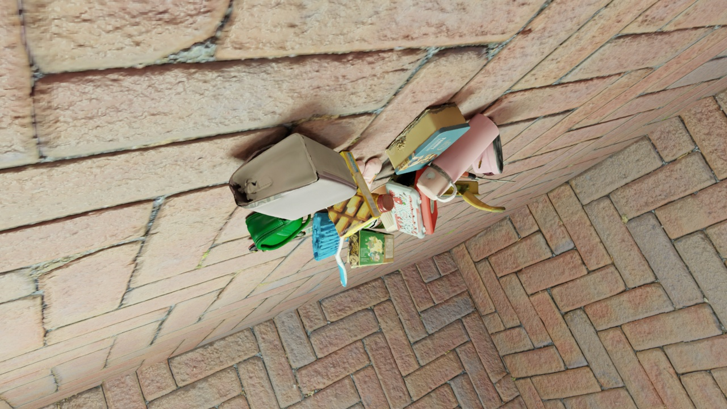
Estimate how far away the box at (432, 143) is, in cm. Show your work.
Edge pixels: (393, 167), (459, 110)
Actual size across the view: about 17.1 cm
Size in the image = sqrt((459 - 393)^2 + (167 - 110)^2) = 87 px
Focal length: about 520 px
Depth = focal length * actual size / size in the image = 520 * 17.1 / 87 = 102.2 cm
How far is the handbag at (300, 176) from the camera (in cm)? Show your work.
Edge pixels: (235, 202), (344, 158)
Actual size across the view: about 19.2 cm
Size in the image = sqrt((344 - 235)^2 + (202 - 158)^2) = 118 px
Depth = focal length * actual size / size in the image = 520 * 19.2 / 118 = 84.6 cm
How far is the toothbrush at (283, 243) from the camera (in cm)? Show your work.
Edge pixels: (259, 250), (306, 232)
Actual size across the view: about 12.8 cm
Size in the image = sqrt((306 - 259)^2 + (250 - 232)^2) = 50 px
Depth = focal length * actual size / size in the image = 520 * 12.8 / 50 = 133.1 cm
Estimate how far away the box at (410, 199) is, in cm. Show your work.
Edge pixels: (405, 173), (421, 238)
Actual size across the view: about 15.6 cm
Size in the image = sqrt((421 - 405)^2 + (238 - 173)^2) = 67 px
Depth = focal length * actual size / size in the image = 520 * 15.6 / 67 = 121.1 cm
